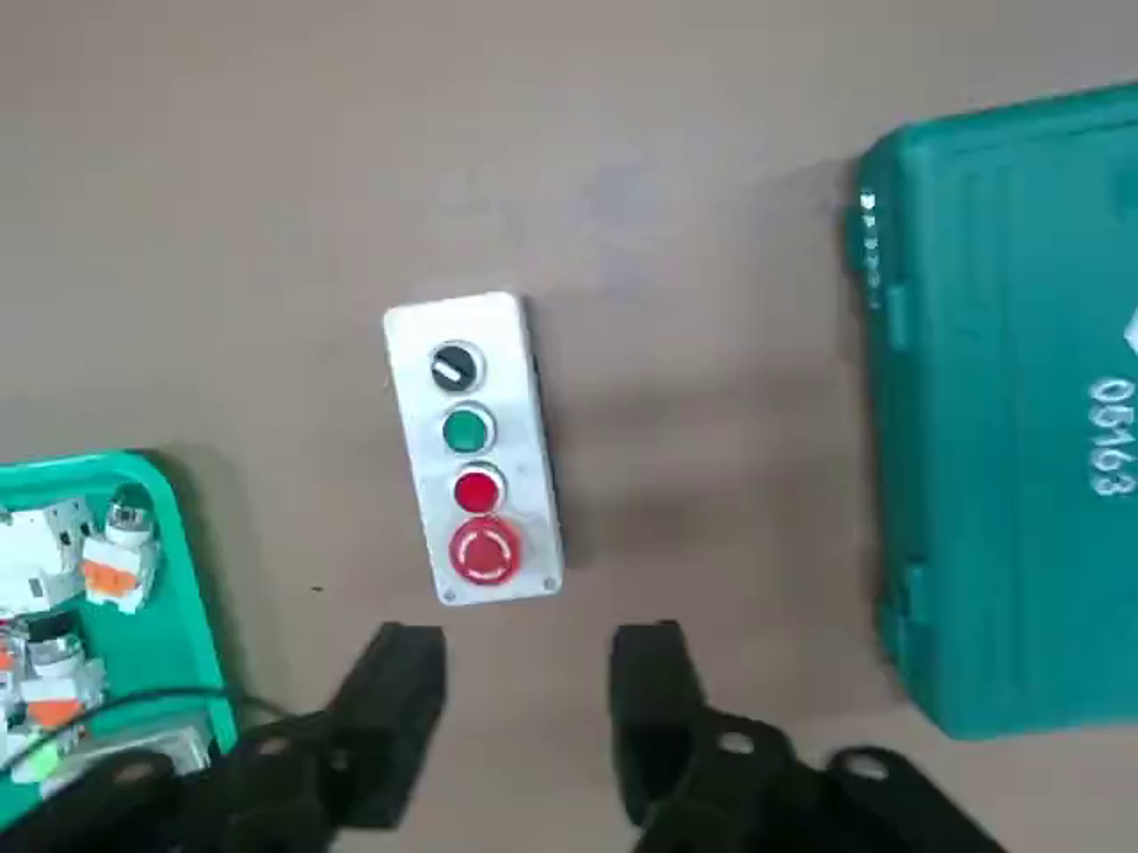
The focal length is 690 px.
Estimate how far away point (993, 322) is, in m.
0.35
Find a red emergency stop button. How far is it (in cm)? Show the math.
Pixel: (484, 546)
Edge pixels: (450, 551), (520, 551)
Apparent size = 520 - 450 = 70 px
Actual size ~ 3.7 cm
Distance = focal length * actual size / apparent size = 690 * 3.7 / 70 = 36.5 cm
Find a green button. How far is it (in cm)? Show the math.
Pixel: (464, 427)
Edge pixels: (443, 430), (488, 430)
Apparent size = 488 - 443 = 45 px
Actual size ~ 2.3 cm
Distance = focal length * actual size / apparent size = 690 * 2.3 / 45 = 35.3 cm
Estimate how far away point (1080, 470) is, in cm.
35.8
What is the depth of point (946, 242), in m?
0.34
